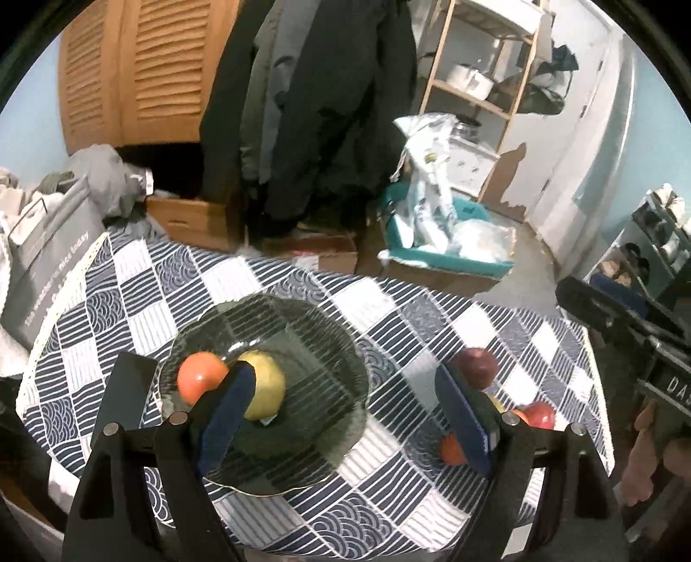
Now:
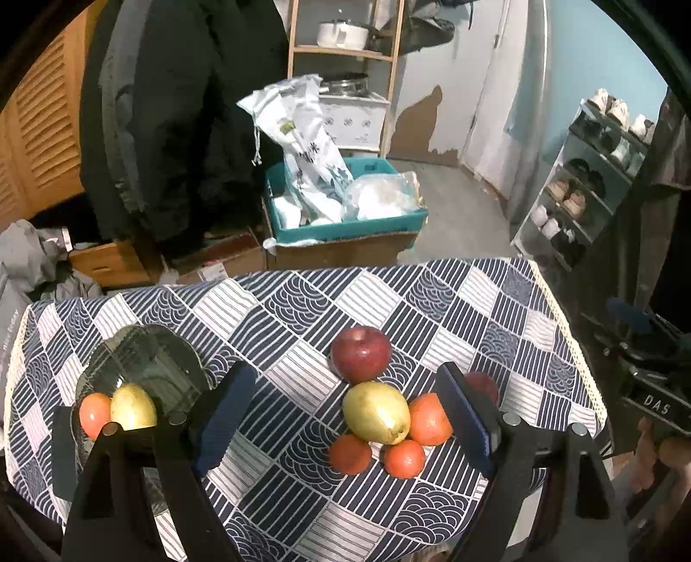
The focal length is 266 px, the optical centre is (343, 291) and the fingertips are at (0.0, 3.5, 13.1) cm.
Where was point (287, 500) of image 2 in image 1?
[403, 483]
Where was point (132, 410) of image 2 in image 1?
[270, 380]
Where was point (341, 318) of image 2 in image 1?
[454, 337]
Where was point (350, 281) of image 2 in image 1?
[465, 309]
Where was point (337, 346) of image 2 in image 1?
[462, 358]
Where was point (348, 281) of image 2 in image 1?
[464, 308]
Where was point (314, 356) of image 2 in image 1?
[435, 364]
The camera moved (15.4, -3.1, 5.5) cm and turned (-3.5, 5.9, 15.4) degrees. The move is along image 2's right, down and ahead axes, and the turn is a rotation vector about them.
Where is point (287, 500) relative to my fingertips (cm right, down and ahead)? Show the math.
Same point in image 1: (403, 483)
Lens distortion: too large to triangulate
Depth by eye ≈ 20.3 cm
Right of the camera ≈ -5.7 cm
Down from the camera ≈ 21.3 cm
Offset = (right, down, depth) - fingertips = (-5.7, 21.3, 20.3) - (0.0, 3.5, 13.1) = (-5.7, 17.8, 7.2) cm
Between the fingers? no
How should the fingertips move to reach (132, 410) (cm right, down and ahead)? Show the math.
Same point in image 1: (270, 380)
Lens distortion: too large to triangulate
Depth by eye ≈ 20.4 cm
Right of the camera ≈ -23.8 cm
Down from the camera ≈ 13.3 cm
Offset = (right, down, depth) - fingertips = (-23.8, 13.3, 20.4) - (0.0, 3.5, 13.1) = (-23.8, 9.8, 7.3) cm
Between the fingers? no
